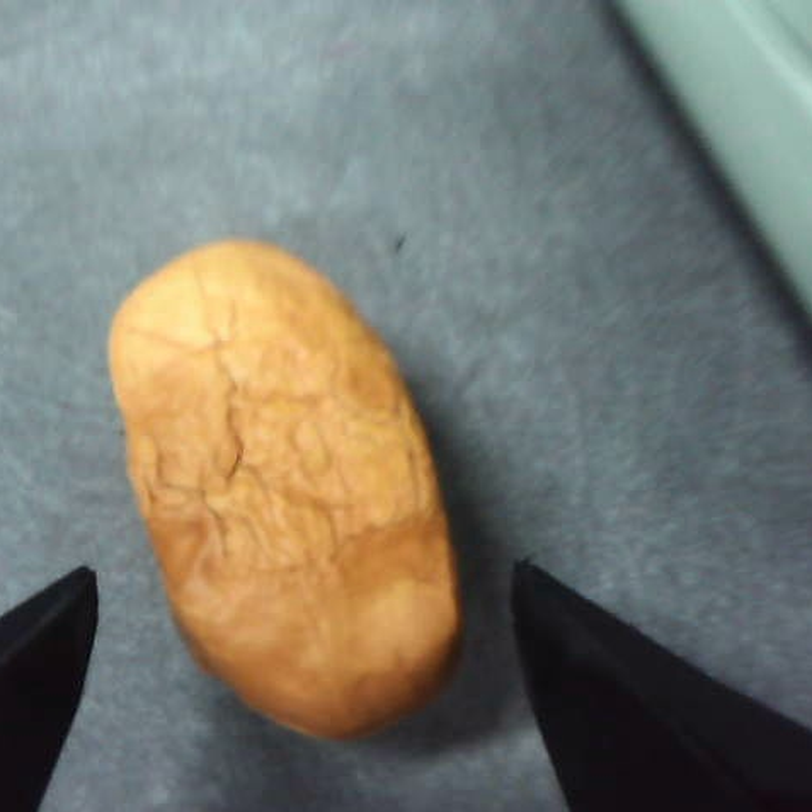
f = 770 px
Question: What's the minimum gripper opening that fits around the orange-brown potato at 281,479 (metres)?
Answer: 0.047 m.

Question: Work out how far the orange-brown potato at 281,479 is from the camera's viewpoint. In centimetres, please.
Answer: 12.1 cm.

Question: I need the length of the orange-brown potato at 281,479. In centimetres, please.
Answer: 8.6 cm.

